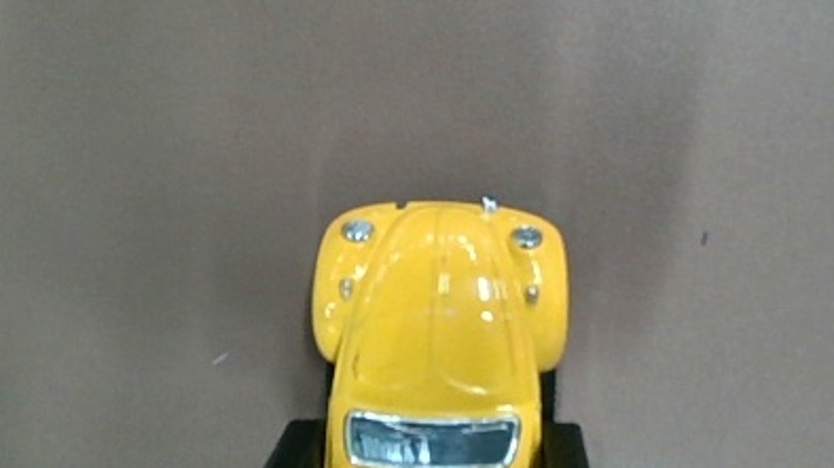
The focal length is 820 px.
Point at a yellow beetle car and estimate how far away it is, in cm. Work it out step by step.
Pixel: (437, 295)
Edge pixels: (327, 437), (540, 437)
Apparent span = 540 - 327 = 213 px
Physical span ≈ 3.4 cm
Depth = focal length · physical span / apparent span = 820 · 3.4 / 213 = 13.1 cm
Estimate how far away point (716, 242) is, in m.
0.160
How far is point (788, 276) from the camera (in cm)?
16.1
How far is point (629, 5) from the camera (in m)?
0.156
